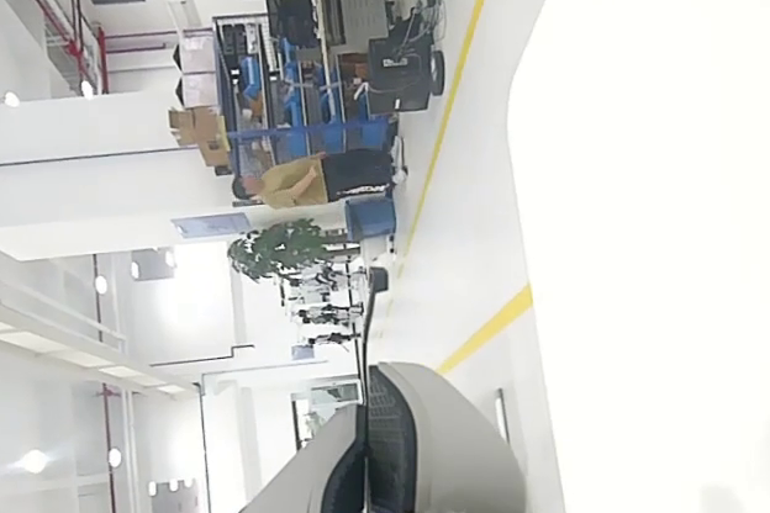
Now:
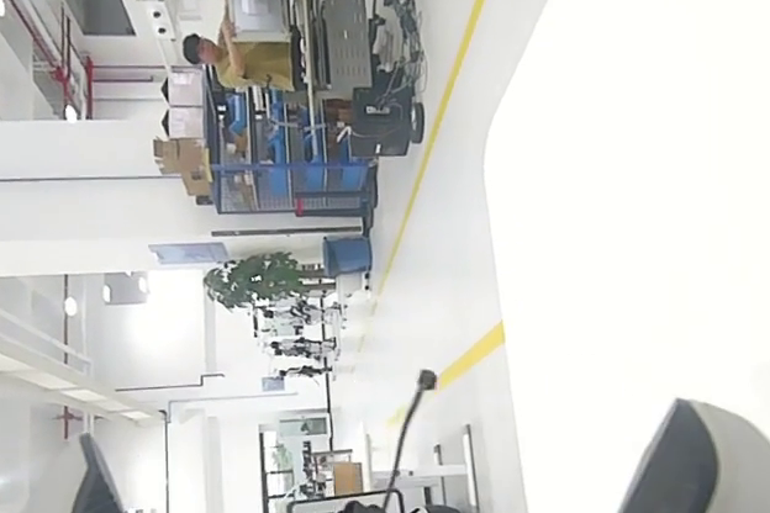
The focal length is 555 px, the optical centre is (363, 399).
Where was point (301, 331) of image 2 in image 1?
[328, 297]
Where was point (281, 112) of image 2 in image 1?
[296, 72]
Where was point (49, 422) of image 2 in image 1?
[90, 399]
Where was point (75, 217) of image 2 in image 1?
[98, 195]
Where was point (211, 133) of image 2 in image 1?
[226, 100]
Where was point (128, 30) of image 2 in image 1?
out of view
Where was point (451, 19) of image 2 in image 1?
out of view
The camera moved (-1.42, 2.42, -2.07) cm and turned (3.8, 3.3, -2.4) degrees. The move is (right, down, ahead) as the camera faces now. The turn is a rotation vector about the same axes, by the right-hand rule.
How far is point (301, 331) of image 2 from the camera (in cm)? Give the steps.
Same point in image 1: (328, 297)
Lens distortion: small
Corrected for the turn = (328, 297) rotated by (-3.8, -3.3, 2.4) degrees = (300, 332)
Disparity in x = 300 - 301 = -1 px, too small to triangulate
Depth by eye: about 699.2 cm
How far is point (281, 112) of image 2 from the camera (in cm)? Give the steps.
Same point in image 1: (296, 72)
Lens distortion: small
Corrected for the turn = (296, 72) rotated by (-3.8, -3.3, 2.4) degrees = (279, 114)
Disparity in x = 279 - 281 = -2 px, too small to triangulate
Depth by eye: about 452.4 cm
